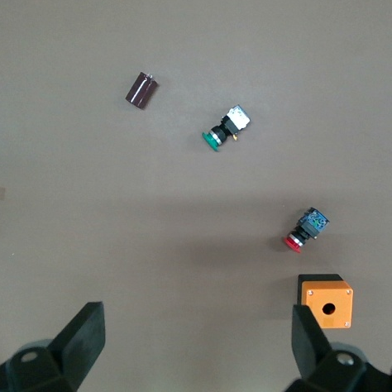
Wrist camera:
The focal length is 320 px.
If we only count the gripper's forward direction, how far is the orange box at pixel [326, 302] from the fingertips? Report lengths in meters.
0.347m.

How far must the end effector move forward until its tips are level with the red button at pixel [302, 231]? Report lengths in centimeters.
38.4cm.

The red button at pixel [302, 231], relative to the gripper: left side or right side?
Right.

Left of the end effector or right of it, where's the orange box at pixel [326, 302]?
Right.

